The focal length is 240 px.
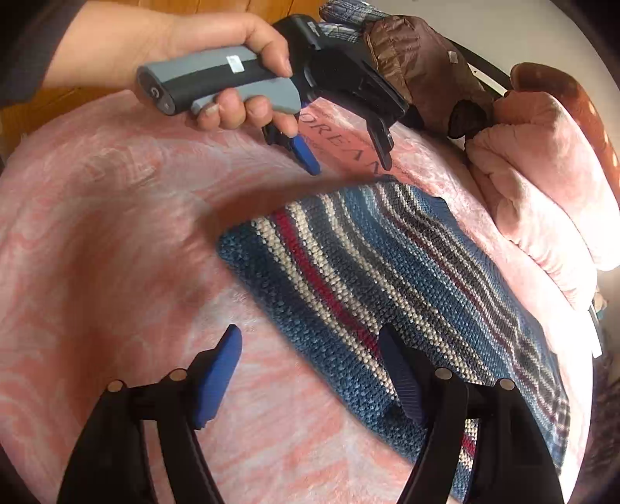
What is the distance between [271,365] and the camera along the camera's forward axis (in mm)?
146

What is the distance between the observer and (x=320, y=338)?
6.31 inches

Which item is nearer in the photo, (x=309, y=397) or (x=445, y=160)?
(x=309, y=397)

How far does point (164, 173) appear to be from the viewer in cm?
21.6

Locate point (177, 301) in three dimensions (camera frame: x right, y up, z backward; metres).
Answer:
(-0.094, -0.027, -0.149)

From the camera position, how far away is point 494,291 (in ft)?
0.78

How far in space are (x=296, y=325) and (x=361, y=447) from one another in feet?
0.33

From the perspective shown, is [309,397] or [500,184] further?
[500,184]

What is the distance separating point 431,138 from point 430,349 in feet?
2.21

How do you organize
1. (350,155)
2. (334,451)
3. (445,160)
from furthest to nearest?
(445,160), (350,155), (334,451)

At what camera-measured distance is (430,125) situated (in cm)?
53.6

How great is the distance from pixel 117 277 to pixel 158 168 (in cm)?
14.6

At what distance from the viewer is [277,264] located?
18.0cm

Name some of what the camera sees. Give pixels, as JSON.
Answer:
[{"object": "bunched pink quilt", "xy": [543, 186]}, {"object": "brown padded jacket", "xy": [419, 65]}, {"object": "wooden floor", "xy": [217, 7]}]

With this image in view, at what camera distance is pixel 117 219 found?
0.17 meters

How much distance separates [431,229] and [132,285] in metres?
0.30

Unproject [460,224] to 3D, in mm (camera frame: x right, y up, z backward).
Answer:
(253, 67, -342)

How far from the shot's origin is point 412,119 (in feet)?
1.76
